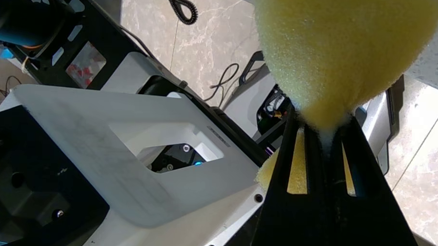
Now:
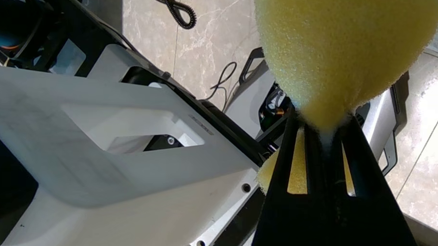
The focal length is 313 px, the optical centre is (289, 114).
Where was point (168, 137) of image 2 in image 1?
[184, 145]
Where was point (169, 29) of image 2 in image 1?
[169, 23]
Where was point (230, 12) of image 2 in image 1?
[233, 12]
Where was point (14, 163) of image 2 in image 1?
[87, 186]
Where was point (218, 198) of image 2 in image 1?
[234, 208]
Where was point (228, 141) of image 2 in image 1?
[242, 152]
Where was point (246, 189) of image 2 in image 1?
[258, 199]
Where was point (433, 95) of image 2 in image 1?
[425, 108]
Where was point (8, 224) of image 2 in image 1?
[82, 241]
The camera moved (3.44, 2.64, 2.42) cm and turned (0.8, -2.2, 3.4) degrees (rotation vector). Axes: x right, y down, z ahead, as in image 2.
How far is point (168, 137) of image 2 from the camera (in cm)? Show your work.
Match in image 1: (184, 145)
Lens distortion: small
Without the rotation = (184, 145) rotated by (-0.8, 2.2, -3.4) degrees = (199, 155)
Parallax in x = 199 - 168 = 31 px
Pixels from centre = 199 - 289 = -90 px
Depth = (focal length × move right - pixels from centre × move ahead) / parallax = (313 × 3.44 - (-90) × 2.42) / 31 = (1076.72 - (-217.8)) / 31 = 1294.52 / 31 = 41.8 cm
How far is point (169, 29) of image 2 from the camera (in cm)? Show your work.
Match in image 1: (169, 23)
Lens distortion: small
Without the rotation = (169, 23) rotated by (-0.8, 2.2, -3.4) degrees = (178, 36)
Parallax in x = 178 - 169 = 9 px, too small to triangulate
Estimated depth ≈ 150.4 cm
